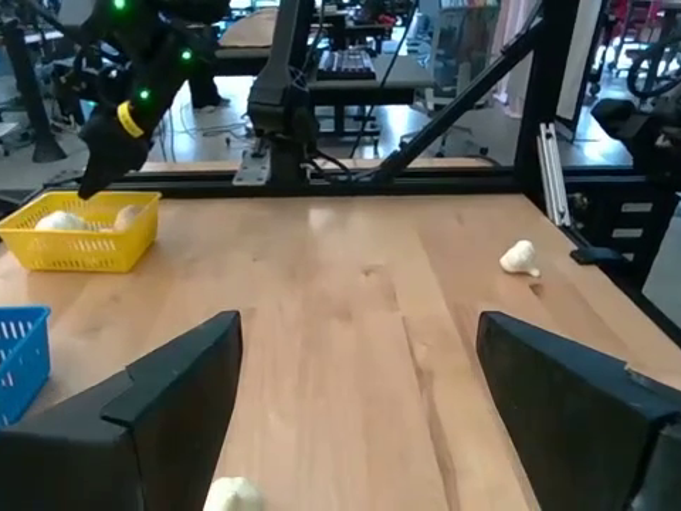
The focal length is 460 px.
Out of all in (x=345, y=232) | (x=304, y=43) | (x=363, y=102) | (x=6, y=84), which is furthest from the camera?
(x=6, y=84)

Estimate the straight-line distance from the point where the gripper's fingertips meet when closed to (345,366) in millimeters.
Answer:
277

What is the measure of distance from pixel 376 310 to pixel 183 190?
39.4 centimetres

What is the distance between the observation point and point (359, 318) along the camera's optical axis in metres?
0.434

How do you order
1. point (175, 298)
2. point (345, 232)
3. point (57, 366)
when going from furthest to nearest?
point (345, 232)
point (175, 298)
point (57, 366)

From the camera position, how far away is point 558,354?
0.082 m

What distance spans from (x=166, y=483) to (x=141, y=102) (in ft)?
1.529

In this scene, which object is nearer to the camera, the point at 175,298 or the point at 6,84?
the point at 175,298

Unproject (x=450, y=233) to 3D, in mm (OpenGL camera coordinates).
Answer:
(139, 28, -593)

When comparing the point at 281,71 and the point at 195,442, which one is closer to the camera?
the point at 195,442

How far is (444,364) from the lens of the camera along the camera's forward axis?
1.258ft

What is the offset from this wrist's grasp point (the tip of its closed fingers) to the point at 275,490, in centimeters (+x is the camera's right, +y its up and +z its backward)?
(-4.5, -12.6, -17.2)

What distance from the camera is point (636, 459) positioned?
6.3 cm

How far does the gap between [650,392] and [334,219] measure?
564mm

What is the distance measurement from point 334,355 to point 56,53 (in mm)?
4789

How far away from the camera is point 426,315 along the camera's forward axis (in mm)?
440

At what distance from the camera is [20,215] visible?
506 mm

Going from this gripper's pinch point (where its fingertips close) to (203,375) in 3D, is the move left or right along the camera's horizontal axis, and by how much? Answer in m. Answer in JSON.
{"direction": "left", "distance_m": 0.029}

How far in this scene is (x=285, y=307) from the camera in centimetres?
44.9

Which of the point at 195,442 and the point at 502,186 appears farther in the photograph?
the point at 502,186

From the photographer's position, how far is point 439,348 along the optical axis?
1.310 feet

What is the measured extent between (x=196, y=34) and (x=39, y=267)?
0.309m

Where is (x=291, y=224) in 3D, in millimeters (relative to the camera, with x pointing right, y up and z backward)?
(-66, 40, -611)

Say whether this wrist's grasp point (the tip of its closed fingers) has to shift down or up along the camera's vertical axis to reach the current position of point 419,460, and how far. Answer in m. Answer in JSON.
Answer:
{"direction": "down", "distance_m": 0.115}

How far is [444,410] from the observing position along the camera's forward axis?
0.339 m

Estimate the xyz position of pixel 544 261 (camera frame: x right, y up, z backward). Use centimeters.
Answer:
(23.1, -0.7, -53.3)

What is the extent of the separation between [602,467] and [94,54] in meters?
0.514
